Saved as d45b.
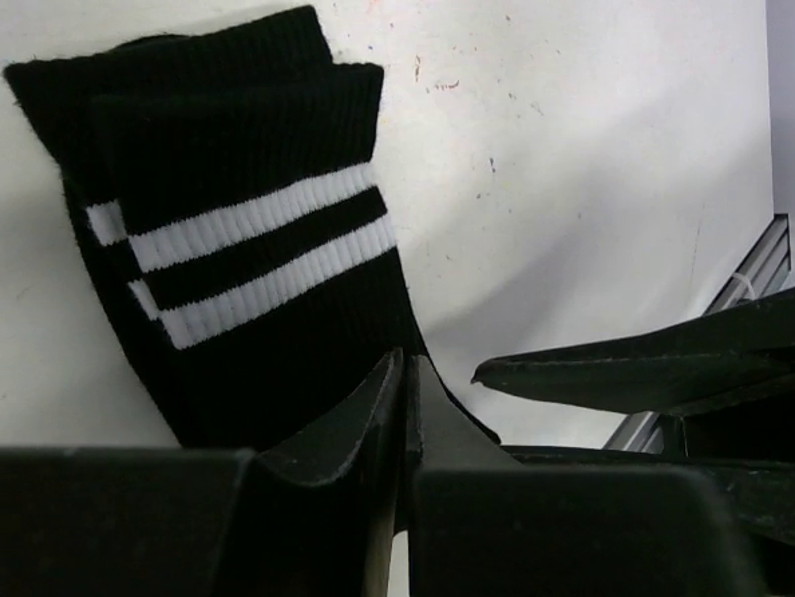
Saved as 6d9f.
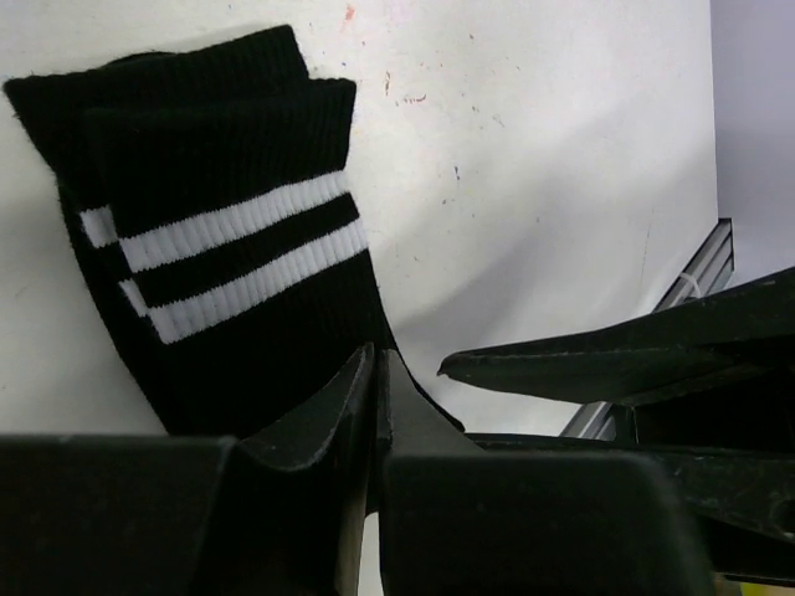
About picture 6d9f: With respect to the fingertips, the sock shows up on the left side of the frame.
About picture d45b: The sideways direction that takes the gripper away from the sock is right.
